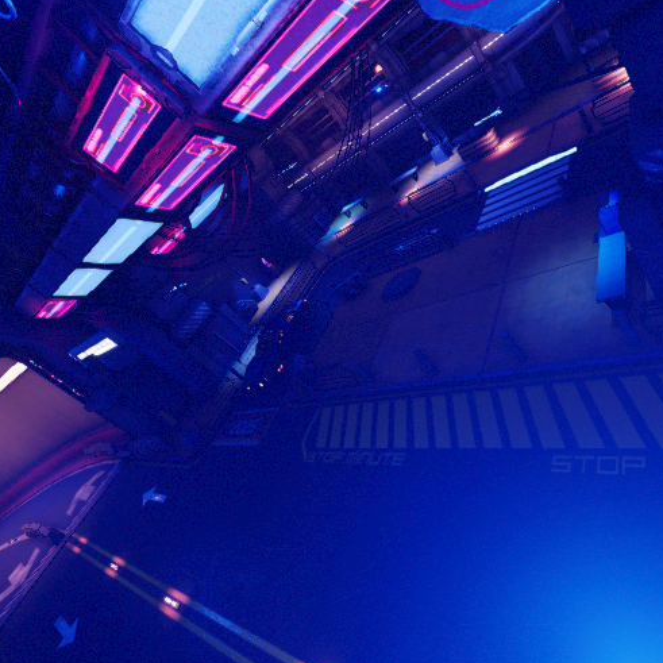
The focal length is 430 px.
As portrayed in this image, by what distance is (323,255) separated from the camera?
30.5m

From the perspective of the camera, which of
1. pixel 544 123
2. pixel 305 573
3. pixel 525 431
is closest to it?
pixel 525 431

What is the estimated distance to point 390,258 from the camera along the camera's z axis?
22584 millimetres

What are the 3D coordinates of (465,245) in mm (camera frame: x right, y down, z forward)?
(5690, -3671, 17757)

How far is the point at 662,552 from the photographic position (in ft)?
22.6

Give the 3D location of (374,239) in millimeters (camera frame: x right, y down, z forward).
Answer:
(2729, -5671, 26114)

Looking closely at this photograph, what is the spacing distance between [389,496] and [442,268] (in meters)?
9.80

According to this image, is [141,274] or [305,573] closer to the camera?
[305,573]

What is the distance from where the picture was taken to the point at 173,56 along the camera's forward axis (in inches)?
288

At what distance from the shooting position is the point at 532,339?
11612mm

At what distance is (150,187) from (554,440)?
11.5m

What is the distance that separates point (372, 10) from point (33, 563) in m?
33.0

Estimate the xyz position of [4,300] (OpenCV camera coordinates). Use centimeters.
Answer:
(-1640, -164, 2282)

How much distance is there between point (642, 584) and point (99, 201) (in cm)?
1477

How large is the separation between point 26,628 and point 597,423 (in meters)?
26.0

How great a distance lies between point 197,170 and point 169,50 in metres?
3.59

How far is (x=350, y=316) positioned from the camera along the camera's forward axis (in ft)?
67.4

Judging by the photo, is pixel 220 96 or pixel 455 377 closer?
pixel 220 96

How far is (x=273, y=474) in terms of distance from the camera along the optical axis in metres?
16.2

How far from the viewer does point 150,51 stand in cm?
728

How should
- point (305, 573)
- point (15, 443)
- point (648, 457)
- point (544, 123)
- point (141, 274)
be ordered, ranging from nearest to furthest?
point (648, 457) → point (305, 573) → point (544, 123) → point (141, 274) → point (15, 443)

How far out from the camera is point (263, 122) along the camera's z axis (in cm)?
907
